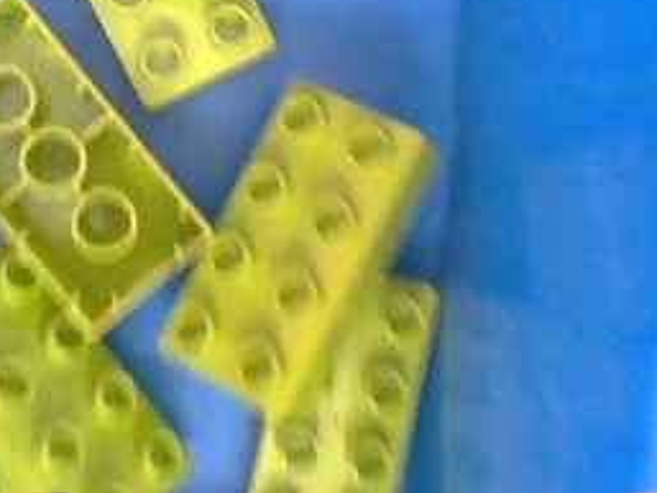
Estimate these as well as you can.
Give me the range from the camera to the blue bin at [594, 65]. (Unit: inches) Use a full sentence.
Measured from the camera, the blue bin at [594, 65] is 6.2 inches away.
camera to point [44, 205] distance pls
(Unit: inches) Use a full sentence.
Point [44, 205] is at a depth of 7.9 inches.
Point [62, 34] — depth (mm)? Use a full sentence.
The range from the camera to point [62, 34] is 215 millimetres.
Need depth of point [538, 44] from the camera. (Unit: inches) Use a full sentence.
The z-distance from the camera to point [538, 44] is 7.2 inches.
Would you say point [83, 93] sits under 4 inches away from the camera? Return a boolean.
false
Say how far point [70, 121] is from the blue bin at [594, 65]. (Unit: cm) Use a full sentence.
The real-world distance between point [70, 121] and the blue bin at [594, 65] is approximately 10.4 centimetres.
